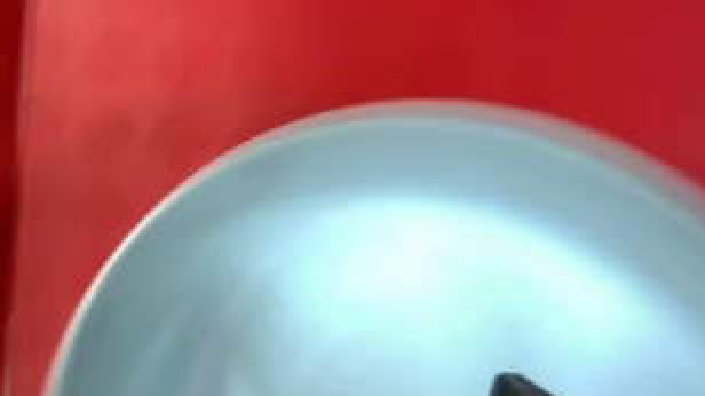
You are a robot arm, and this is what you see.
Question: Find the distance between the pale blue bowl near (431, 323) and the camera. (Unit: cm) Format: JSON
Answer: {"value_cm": 16.1}

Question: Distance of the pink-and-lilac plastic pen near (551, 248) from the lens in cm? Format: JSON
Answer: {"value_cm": null}

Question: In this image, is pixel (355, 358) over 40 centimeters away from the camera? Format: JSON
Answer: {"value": false}

